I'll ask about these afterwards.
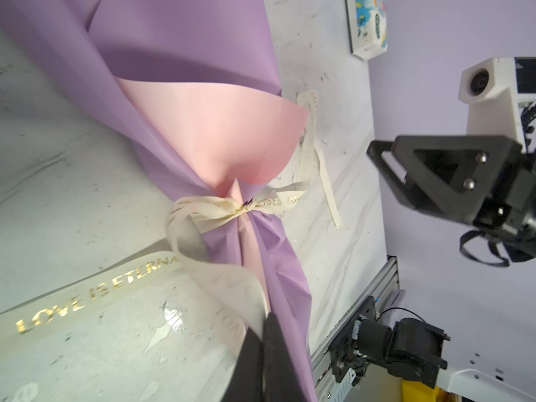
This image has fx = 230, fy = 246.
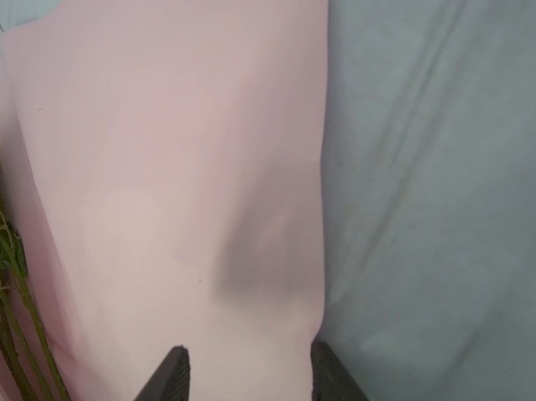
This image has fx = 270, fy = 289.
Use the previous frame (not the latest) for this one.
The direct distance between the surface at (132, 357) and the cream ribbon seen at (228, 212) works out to 14.0 cm.
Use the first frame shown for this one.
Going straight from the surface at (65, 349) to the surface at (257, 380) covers 18.0 cm.
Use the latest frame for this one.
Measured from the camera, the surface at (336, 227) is 9.1 cm away.
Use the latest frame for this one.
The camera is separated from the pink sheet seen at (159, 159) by 13.0 cm.
